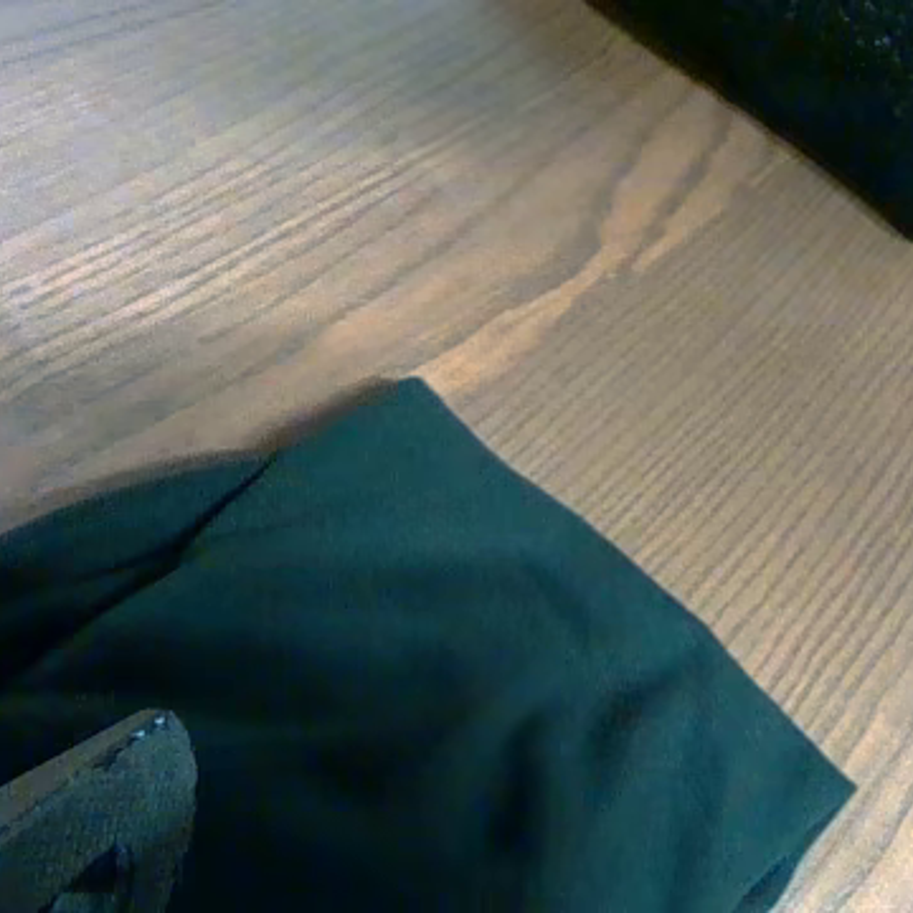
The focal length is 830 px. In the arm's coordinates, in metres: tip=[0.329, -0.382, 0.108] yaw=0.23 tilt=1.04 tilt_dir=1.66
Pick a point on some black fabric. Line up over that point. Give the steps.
Black fabric: at (490, 736)
Spot straight below the gripper: (443, 859)
Error right in the picture: about 0.008 m
Error up in the picture: about 0.027 m
Picture right, in the arm's axes = (cos(yaw), sin(yaw)) = (cos(0.23), sin(0.23)) = (0.974, 0.228)
Picture up, in the arm's axes = (-sin(yaw), cos(yaw)) = (-0.228, 0.974)
Move = error right * picture right + error up * picture up = 0.008 * (0.974, 0.228) + 0.027 * (-0.228, 0.974) = (0.002, 0.028) m
Goal = tip + move = (0.329, -0.382) + (0.002, 0.028) = (0.331, -0.354) m
Distance to move = sqrt(0.002^2 + 0.028^2) = 0.028 m
Lined up already (within 0.02 m)? 0.028 >= 0.02, so no
